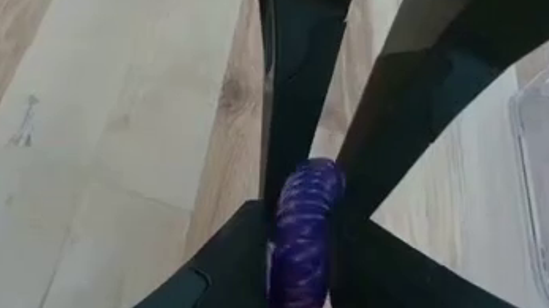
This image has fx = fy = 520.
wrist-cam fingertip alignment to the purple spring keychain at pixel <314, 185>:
Right 0.2 cm, up 1.0 cm
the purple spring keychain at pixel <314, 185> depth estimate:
10.1 cm
